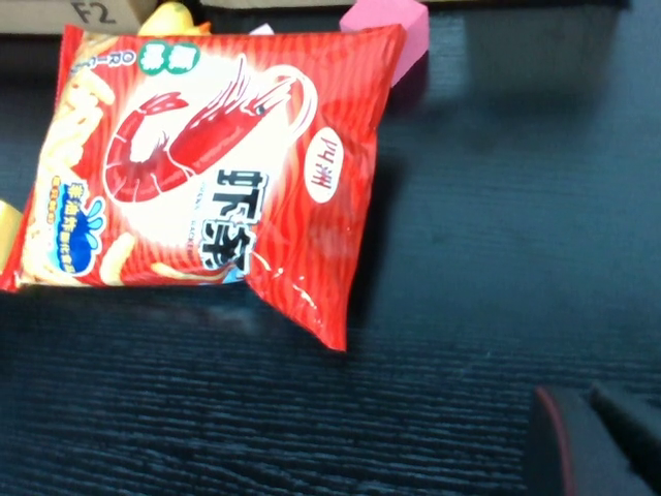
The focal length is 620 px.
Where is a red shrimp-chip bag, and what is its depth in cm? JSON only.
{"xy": [207, 175], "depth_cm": 29.5}
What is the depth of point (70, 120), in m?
0.333
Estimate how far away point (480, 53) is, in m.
0.381
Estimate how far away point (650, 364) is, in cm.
29.4
